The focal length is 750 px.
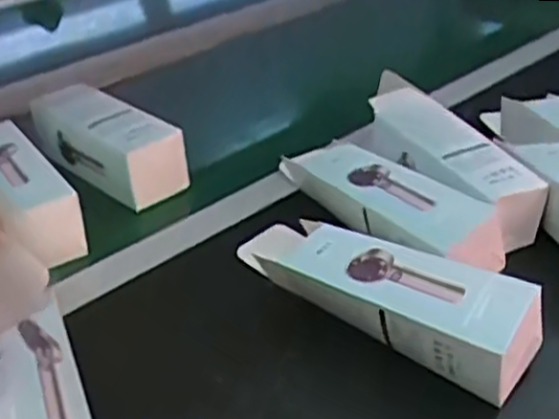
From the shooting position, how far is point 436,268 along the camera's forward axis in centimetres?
48.9

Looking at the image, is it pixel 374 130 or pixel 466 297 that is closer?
pixel 466 297

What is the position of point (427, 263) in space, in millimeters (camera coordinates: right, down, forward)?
(97, 36, 495)

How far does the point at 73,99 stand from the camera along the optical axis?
0.719 m

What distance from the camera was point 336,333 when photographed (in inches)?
21.19

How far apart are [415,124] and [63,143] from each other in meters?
0.329

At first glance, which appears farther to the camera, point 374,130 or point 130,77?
point 130,77

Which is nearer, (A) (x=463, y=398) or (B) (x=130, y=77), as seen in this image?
(A) (x=463, y=398)

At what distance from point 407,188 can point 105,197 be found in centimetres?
27.9

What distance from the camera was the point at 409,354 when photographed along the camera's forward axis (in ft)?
1.660

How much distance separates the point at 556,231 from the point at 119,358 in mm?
357

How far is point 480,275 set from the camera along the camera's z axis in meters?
0.467

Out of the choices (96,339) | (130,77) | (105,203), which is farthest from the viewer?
(130,77)

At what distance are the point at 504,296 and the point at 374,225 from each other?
131 millimetres

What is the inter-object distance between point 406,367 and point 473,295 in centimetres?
8.0

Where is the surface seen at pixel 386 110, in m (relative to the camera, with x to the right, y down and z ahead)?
(0.095, -0.088, 0.667)

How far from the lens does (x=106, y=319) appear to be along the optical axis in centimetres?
53.0

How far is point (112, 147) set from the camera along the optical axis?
0.648 m

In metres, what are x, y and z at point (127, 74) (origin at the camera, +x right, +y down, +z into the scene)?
(-0.209, -0.187, 1.045)

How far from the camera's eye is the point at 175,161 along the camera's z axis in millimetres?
681

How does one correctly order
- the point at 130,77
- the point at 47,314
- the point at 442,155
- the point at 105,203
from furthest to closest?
1. the point at 130,77
2. the point at 105,203
3. the point at 442,155
4. the point at 47,314

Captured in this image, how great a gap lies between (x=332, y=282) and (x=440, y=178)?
156 millimetres

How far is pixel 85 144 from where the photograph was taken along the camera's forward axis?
26.79 inches
